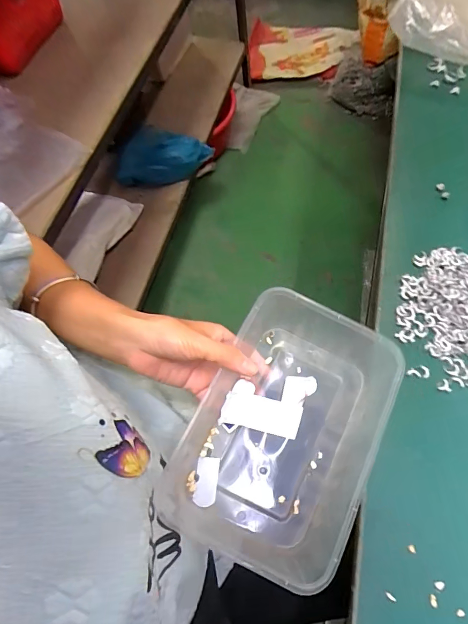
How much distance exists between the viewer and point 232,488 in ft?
1.071

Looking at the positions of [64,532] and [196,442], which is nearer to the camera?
[64,532]

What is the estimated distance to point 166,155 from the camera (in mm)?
1192

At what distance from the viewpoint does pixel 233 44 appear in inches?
59.53

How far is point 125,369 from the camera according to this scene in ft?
1.322

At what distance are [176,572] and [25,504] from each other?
153 mm

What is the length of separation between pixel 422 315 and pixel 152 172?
1018 mm

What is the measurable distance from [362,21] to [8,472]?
66.15 inches

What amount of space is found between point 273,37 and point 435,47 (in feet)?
4.301

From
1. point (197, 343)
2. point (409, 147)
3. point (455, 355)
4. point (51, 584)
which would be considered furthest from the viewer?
point (409, 147)

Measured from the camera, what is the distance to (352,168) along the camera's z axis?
5.034 ft

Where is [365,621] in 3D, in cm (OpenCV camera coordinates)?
(11.1, 26.0, 29.0)

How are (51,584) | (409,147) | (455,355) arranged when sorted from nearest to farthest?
(51,584) → (455,355) → (409,147)

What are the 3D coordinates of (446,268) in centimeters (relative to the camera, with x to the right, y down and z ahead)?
(25.6, -5.0, 43.5)

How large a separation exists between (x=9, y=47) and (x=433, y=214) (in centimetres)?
106.9

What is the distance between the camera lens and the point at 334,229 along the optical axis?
146.8cm

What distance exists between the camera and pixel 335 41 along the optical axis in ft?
5.099

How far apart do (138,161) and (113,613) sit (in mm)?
1232

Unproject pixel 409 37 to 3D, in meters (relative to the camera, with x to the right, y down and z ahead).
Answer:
(0.289, -0.442, 0.624)

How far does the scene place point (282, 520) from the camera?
1.037ft

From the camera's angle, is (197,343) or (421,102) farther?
(421,102)

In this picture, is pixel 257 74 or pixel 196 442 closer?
pixel 196 442

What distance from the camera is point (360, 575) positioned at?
305mm
